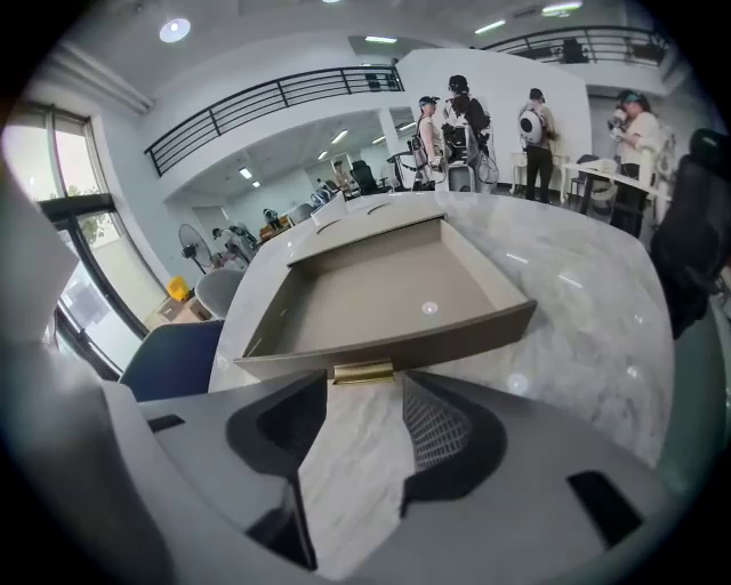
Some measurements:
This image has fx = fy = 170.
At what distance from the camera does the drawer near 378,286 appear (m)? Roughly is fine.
0.21
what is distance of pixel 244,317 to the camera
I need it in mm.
271
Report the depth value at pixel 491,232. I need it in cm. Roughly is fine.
23
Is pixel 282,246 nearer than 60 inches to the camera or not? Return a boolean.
true
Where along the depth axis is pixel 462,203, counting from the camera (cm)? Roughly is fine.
35
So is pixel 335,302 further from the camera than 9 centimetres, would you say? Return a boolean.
true
